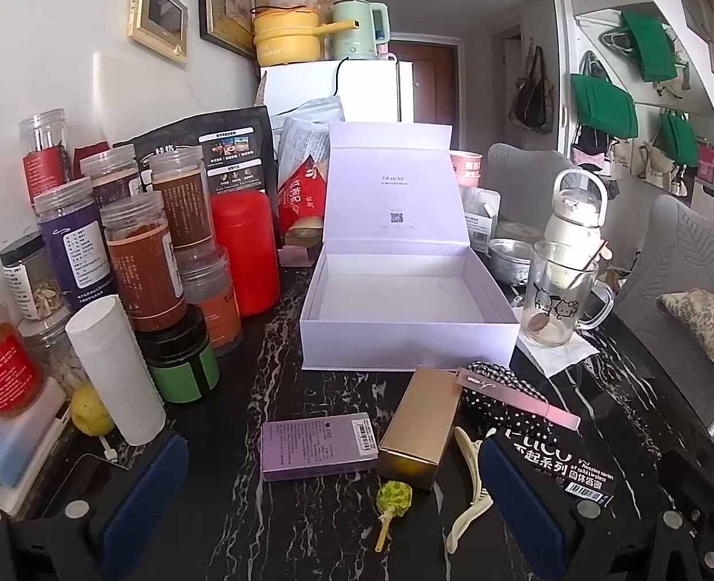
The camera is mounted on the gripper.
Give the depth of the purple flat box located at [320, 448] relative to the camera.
248 millimetres
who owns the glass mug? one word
Unknown
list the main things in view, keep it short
jars, open box, small boxes, lollipop, glass mug, bottle, chairs, green bags
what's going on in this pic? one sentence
A robot's grippers are at the edge of a cluttered black marbled table with an open lavender box, small packages, jars and a glass mug, in a home.
